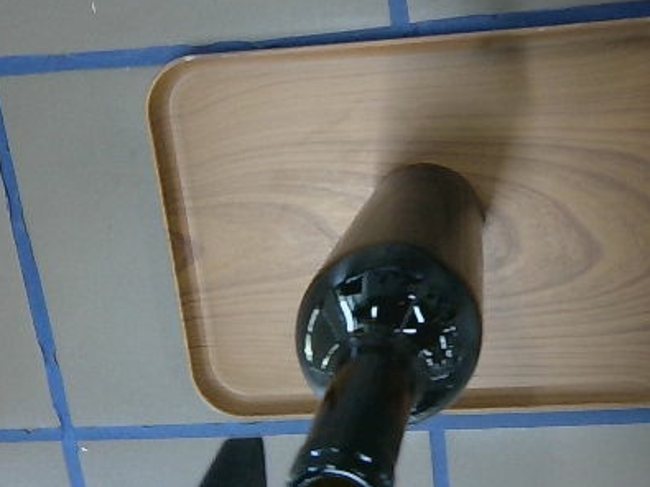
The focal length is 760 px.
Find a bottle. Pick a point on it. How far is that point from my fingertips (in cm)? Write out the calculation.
Where the fingertips would meet: at (492, 453), depth ≈ 16.0 cm
Bottle: at (387, 333), depth ≈ 26.2 cm
Forward = object depth − fingertip depth = 26.2 − 16.0 = 10.2 cm
Right of the fingertips ≈ -2.9 cm
Down from the fingertips ≈ -0.4 cm
Total distance = √(forward² + right² + down²) = √(10.2² + (-2.9)² + (-0.4)²) = 10.6 cm
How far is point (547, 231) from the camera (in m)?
0.45
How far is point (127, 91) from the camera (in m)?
0.45
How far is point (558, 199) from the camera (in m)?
0.44
